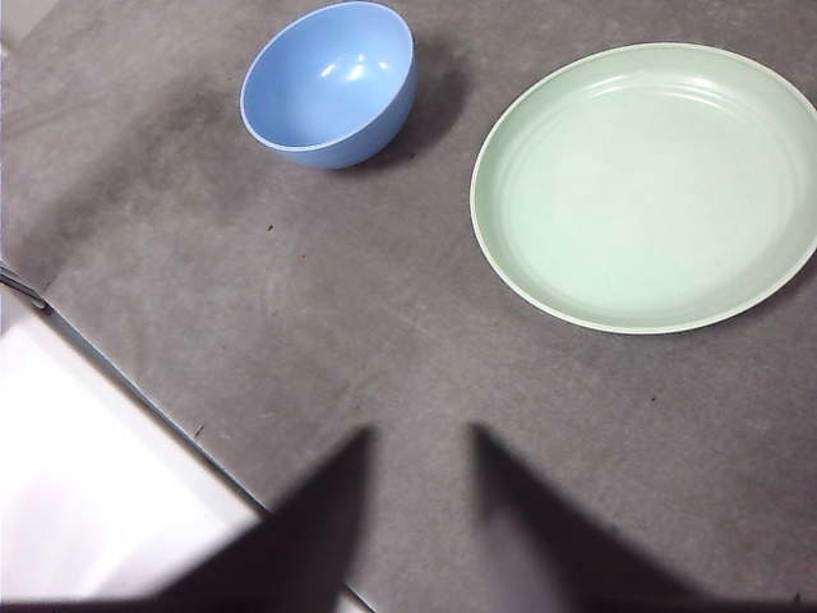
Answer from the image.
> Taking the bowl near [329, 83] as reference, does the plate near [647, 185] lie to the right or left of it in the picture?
right
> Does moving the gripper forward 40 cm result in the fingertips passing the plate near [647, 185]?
yes
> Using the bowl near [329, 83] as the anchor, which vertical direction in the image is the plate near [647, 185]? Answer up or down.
down
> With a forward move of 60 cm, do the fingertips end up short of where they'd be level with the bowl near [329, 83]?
no
